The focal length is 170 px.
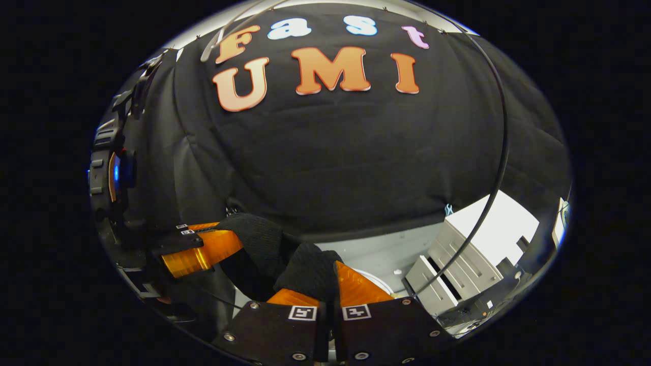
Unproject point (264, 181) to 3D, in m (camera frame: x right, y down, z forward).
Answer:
(-0.356, -0.036, 0.885)

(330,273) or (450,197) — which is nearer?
(330,273)

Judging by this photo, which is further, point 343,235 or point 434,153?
point 343,235

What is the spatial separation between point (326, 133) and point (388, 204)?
0.699 metres

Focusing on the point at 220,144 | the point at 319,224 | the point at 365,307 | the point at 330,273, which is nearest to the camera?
the point at 365,307

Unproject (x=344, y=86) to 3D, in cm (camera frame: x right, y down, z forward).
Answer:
(8.8, -56.7, 66.1)

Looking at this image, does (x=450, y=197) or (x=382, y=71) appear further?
(x=450, y=197)

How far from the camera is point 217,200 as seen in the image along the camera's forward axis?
2.755 feet

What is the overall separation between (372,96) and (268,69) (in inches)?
21.86

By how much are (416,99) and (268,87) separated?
81.7 centimetres

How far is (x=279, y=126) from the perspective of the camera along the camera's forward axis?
0.738 m

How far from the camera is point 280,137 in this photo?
2.526ft

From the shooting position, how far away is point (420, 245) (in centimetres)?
103.7

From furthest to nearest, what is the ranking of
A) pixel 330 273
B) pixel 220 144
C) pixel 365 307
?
pixel 220 144, pixel 330 273, pixel 365 307

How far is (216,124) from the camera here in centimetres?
68.3

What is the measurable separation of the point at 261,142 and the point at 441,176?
1.289 m

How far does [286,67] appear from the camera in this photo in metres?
0.579

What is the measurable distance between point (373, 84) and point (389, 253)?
47.45 inches

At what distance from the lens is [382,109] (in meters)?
0.737

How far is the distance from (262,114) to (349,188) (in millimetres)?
683

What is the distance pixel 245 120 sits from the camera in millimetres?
695

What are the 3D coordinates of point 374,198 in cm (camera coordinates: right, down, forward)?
(31.6, 8.8, 104.0)

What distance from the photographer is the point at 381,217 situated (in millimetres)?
1159
